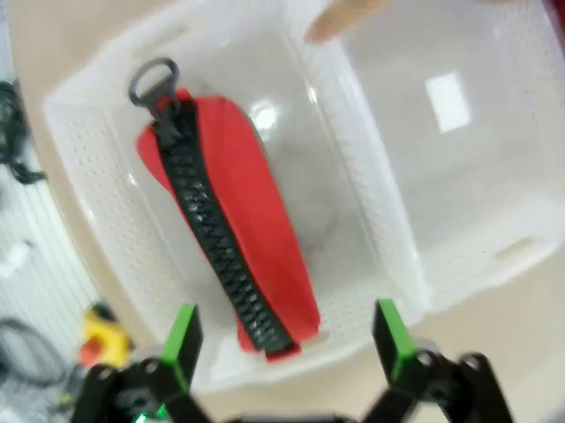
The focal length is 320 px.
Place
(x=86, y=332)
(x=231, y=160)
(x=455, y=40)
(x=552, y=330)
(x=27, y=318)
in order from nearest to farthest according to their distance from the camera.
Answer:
(x=231, y=160)
(x=455, y=40)
(x=552, y=330)
(x=86, y=332)
(x=27, y=318)

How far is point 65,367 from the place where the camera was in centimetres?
50.7

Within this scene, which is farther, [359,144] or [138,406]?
[359,144]

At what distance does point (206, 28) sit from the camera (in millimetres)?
200

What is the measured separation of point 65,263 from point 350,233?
18.55 inches

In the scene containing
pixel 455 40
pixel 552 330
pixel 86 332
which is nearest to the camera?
pixel 455 40

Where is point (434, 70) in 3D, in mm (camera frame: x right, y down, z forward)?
(135, -133, 249)

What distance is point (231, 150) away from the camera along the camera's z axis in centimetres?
20.3

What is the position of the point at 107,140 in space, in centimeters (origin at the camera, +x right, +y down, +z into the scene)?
(-16.2, -7.0, 25.4)

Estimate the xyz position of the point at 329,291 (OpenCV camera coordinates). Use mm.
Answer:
(42, 71, 301)

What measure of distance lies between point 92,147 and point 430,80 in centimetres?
30.2

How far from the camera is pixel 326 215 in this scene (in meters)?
0.283

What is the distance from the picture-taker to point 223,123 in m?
0.200

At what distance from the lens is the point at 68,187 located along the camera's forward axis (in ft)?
0.923

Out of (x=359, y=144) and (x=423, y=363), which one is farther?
(x=359, y=144)

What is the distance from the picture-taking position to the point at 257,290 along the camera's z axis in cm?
19.6

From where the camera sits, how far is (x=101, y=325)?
42.5cm

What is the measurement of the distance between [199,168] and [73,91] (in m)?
0.134

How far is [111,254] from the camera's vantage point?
0.220m

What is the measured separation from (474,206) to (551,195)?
101 mm

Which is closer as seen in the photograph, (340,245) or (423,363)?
(423,363)

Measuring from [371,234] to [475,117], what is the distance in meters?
0.154

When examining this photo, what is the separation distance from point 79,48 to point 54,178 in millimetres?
138
